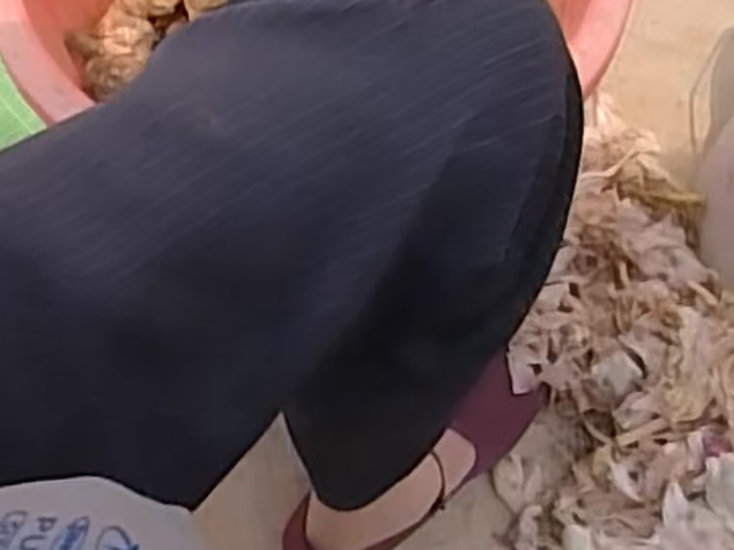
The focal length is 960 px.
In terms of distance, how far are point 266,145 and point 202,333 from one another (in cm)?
6.5

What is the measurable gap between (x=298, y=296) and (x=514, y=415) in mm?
450

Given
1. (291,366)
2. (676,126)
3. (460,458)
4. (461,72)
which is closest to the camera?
(461,72)

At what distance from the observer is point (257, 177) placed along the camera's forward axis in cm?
30.2

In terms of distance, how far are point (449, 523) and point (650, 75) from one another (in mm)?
445

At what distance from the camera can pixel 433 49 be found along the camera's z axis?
29.9cm

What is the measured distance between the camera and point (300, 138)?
0.988ft

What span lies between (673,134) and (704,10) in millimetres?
128

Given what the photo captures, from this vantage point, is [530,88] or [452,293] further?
[452,293]

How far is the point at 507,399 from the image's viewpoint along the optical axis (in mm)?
731

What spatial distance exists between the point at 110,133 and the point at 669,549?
0.510 metres

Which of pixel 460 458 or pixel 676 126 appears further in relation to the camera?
pixel 676 126

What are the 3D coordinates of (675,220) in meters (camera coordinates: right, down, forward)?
(0.251, -0.045, 0.795)

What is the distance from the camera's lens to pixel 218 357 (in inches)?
12.47

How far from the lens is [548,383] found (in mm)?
732

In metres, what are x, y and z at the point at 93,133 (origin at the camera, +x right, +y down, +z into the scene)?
(-0.091, -0.047, 0.314)

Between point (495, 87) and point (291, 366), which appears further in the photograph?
point (291, 366)

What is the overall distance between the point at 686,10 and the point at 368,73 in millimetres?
696

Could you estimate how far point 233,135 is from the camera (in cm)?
30.1

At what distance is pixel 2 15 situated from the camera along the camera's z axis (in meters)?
0.508

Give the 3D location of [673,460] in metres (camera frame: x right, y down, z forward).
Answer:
(0.206, 0.124, 0.663)

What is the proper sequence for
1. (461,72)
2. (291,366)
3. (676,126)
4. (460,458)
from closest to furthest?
(461,72)
(291,366)
(460,458)
(676,126)

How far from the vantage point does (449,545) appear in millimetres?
731
